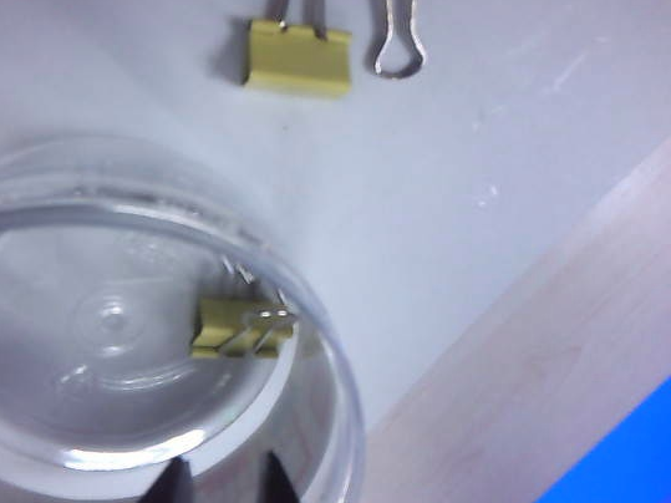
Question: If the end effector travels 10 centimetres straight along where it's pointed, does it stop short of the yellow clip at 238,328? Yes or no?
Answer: no

